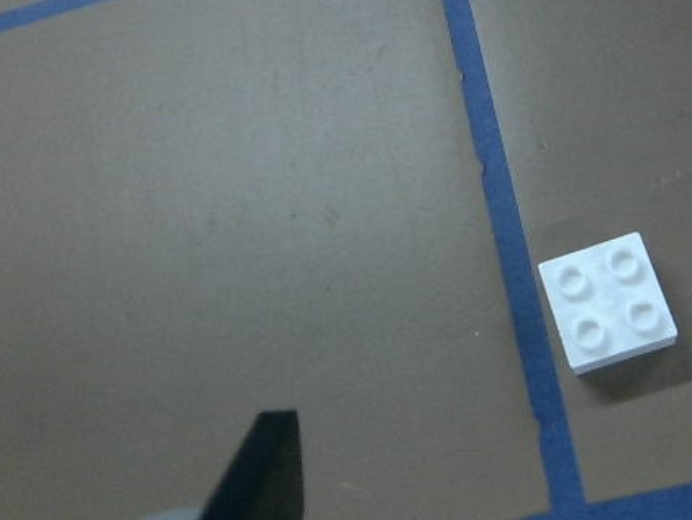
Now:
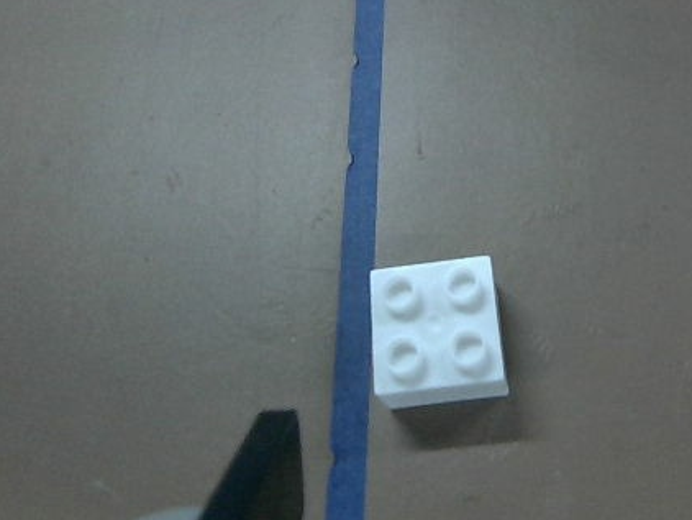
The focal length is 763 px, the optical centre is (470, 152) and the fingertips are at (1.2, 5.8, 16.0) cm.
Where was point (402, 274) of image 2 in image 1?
[569, 263]
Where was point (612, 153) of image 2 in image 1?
out of view
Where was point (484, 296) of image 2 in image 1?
[643, 267]
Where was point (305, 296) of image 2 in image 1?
[477, 294]
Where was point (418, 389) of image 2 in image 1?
[608, 356]
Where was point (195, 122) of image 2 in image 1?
[334, 160]
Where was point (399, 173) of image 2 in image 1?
[528, 170]
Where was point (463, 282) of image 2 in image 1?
[622, 259]
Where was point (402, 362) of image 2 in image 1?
[588, 336]
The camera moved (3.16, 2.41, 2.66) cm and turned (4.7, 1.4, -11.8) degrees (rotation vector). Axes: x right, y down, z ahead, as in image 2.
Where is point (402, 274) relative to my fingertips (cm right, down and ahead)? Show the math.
Match in image 1: (569, 263)
Lens distortion: small
Without the rotation = (569, 263) rotated by (-4.7, -1.4, 11.8) degrees = (520, 343)
Disparity in x = 520 − 402 = 118 px
Pixels from centre = 520 − 470 = 50 px
Depth = (focal length × move right − pixels from centre × move ahead) ÷ disparity = (763 × 3.16 − 50 × 2.66) ÷ 118 = (2411.08 − 133) ÷ 118 = 2278.08 ÷ 118 = 19.3 cm
Right of the camera = (x − centre x) × depth ÷ focal length = (402 − 470) × 19.3 ÷ 763 = -1.7 cm
Down from the camera = (y − centre y) × depth ÷ focal length = (274 − 152) × 19.3 ÷ 763 = 3.1 cm
Offset = (right, down, depth) − fingertips = (-1.7, 3.1, 19.3) − (1.2, 5.8, 16.0) = (-2.9, -2.7, 3.3) cm
If I closed now, would that point be between the fingertips? no
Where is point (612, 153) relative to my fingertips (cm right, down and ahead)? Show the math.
Match in image 1: out of view, so can't triangulate
Depth by eye ≈ 22.8 cm
Right of the camera = (x − centre x) × depth ÷ focal length = (612 − 470) × 22.8 ÷ 763 = 4.2 cm
Down from the camera = (y − centre y) × depth ÷ focal length = (153 − 152) × 22.8 ÷ 763 = 0.0 cm
Offset = (right, down, depth) − fingertips = (4.2, 0.0, 22.8) − (1.2, 5.8, 16.0) = (3.0, -5.8, 6.8) cm
If I closed now, would that point be between the fingertips? no
